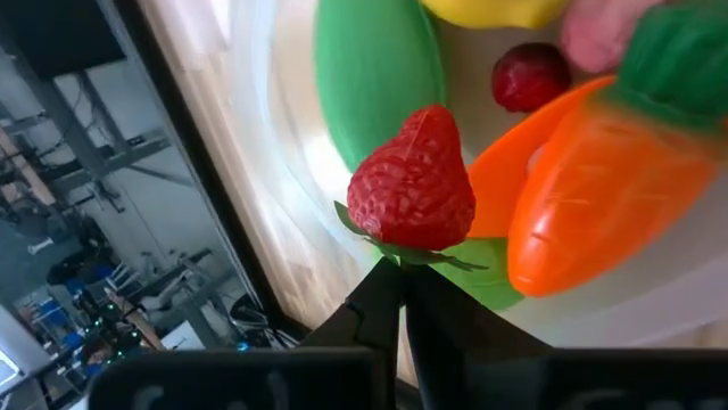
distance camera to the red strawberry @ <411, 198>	0.091 meters
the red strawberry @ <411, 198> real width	0.032 meters
